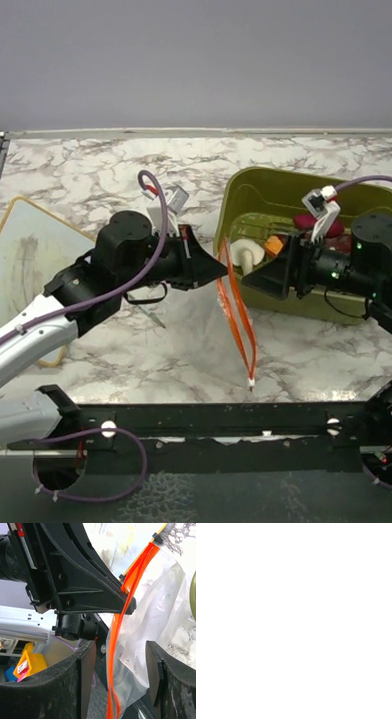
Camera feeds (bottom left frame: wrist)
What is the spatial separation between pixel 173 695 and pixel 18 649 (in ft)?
9.434

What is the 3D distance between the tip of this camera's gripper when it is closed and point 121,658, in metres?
0.064

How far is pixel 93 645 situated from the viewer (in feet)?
0.457

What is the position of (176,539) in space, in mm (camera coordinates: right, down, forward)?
(208, -216, 440)

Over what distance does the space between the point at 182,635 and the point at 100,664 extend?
27.1 centimetres

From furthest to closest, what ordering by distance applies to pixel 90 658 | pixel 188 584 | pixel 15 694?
pixel 188 584, pixel 90 658, pixel 15 694

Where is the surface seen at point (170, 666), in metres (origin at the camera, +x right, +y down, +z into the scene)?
(0.036, 0.023, 0.084)

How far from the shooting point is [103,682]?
52.5 cm

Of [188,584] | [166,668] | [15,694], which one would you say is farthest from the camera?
[188,584]

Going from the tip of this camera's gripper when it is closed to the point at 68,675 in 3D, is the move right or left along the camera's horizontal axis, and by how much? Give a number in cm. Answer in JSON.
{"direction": "left", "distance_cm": 3.2}

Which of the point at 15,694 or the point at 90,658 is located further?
the point at 90,658

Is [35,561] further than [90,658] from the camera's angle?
Yes

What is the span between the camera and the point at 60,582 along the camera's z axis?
0.633ft

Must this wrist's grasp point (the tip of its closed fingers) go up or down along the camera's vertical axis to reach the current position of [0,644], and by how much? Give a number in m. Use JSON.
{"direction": "down", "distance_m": 0.256}

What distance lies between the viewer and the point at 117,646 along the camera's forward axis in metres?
0.203

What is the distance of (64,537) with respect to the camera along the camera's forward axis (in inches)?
6.66

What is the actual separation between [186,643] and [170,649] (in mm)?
41

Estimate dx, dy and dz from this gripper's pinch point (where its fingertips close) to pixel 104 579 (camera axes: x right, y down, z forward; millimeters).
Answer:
(-12, -60, 27)

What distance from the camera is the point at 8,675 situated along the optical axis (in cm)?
274.4

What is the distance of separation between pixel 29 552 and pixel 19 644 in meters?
2.683

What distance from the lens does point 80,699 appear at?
10.0cm

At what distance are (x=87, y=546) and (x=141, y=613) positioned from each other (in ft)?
0.302

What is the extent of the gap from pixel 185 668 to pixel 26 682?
6.9cm

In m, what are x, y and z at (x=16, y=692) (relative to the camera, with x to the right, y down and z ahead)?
(-0.020, 0.018, 0.048)

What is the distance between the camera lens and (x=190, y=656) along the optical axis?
1.135ft

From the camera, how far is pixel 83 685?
0.107 m
